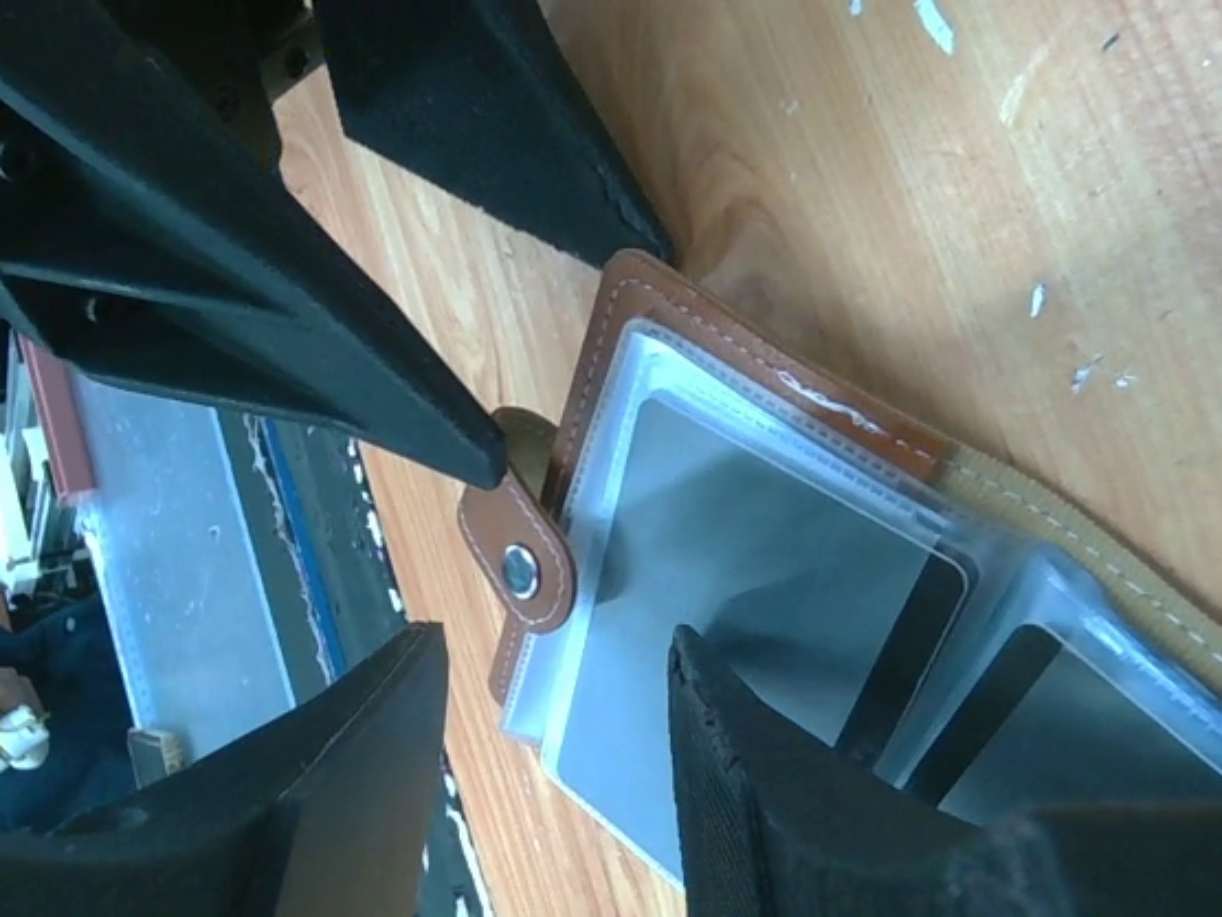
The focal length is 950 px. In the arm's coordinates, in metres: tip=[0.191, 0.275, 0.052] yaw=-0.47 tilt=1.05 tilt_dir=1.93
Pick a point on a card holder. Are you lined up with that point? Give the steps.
Card holder: at (741, 506)
Going straight down, the gripper lands at: (626, 621)
Error right in the picture ≈ 0.023 m
Error up in the picture ≈ 0.023 m
Picture right, in the arm's axes = (cos(yaw), sin(yaw)) = (cos(-0.47), sin(-0.47)) = (0.892, -0.453)
Picture up, in the arm's axes = (-sin(yaw), cos(yaw)) = (0.453, 0.892)
Move = error right × picture right + error up × picture up = 0.023 × (0.892, -0.453) + 0.023 × (0.453, 0.892) = (0.031, 0.010) m
New position = tip + move = (0.191, 0.275) + (0.031, 0.010) = (0.222, 0.285) m
Distance to move = √(0.031² + 0.010²) = 0.033 m
Lined up (within 0.02 m)? 0.033 ≥ 0.02, so no
